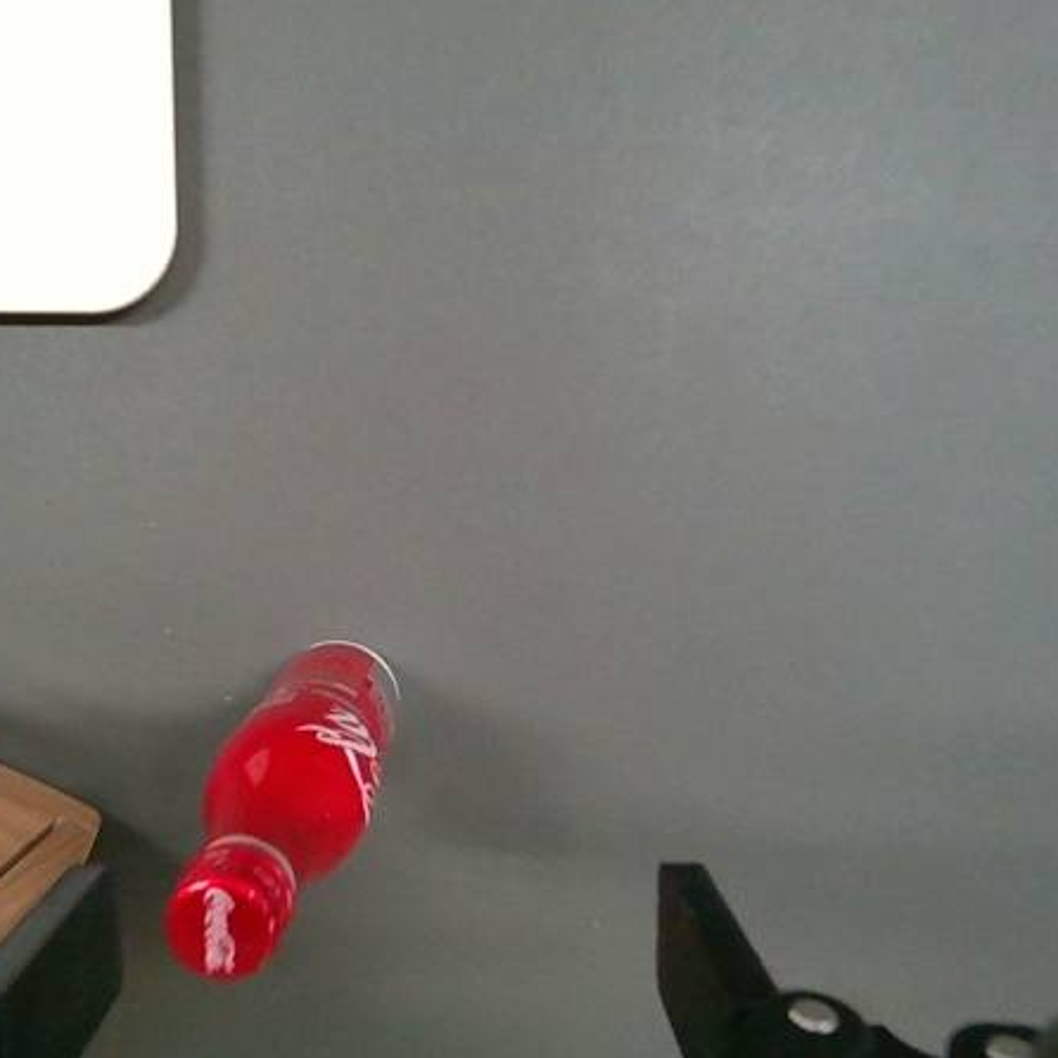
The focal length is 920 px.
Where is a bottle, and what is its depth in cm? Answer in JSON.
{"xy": [290, 793], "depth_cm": 26.4}
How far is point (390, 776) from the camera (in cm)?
38.9
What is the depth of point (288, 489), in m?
0.372
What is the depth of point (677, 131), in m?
0.350
